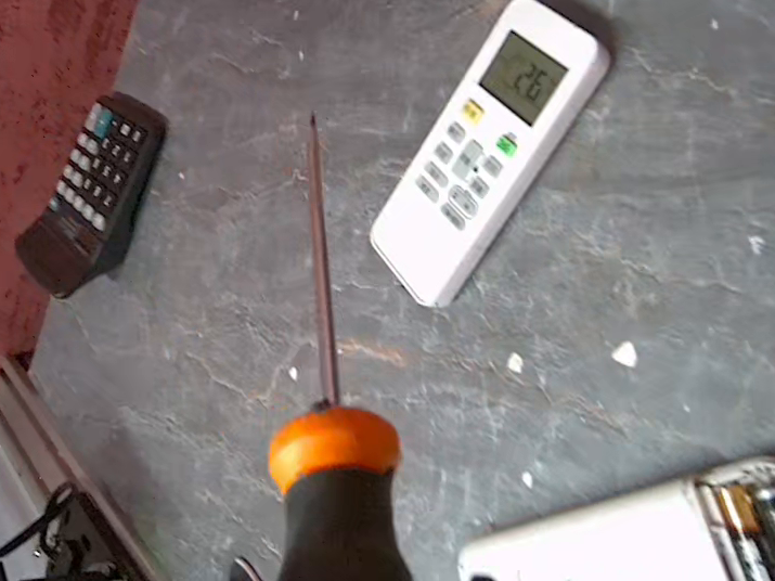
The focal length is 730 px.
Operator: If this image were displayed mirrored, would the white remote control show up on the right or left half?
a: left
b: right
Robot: a
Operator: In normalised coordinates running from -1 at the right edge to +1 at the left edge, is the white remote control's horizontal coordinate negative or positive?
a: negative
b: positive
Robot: a
